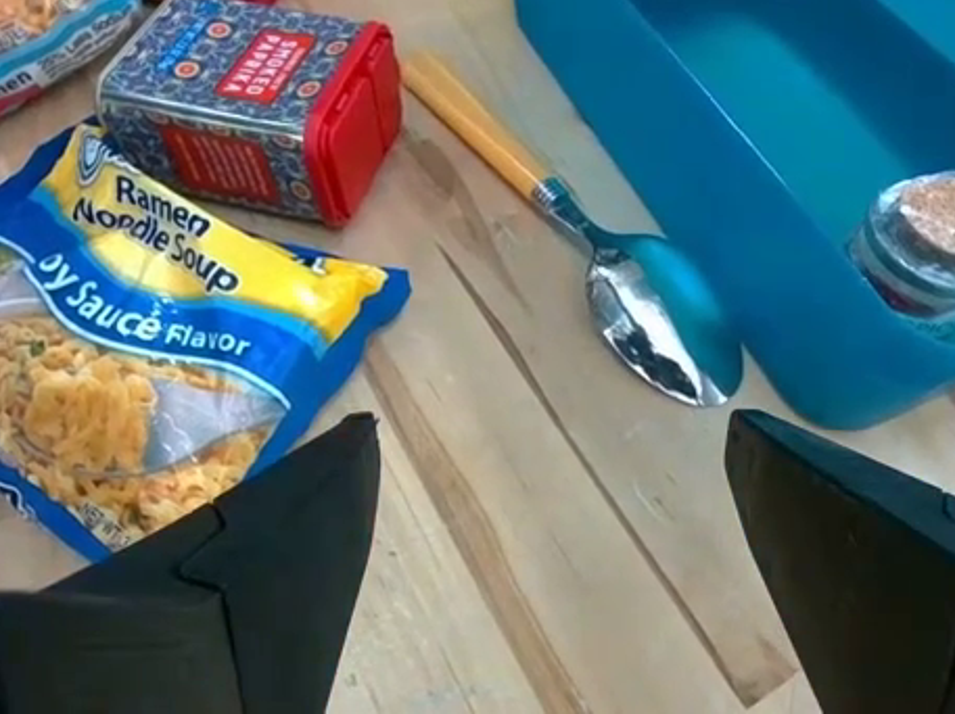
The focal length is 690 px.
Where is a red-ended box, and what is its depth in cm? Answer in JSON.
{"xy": [247, 94], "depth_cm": 21.9}
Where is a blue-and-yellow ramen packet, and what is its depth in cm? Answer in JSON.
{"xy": [99, 339], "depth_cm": 18.4}
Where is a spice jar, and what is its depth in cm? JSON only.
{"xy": [935, 255], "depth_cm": 17.3}
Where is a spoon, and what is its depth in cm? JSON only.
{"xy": [657, 310], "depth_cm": 22.2}
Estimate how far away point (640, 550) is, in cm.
19.0
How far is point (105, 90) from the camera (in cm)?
21.8
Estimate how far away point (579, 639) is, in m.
0.18
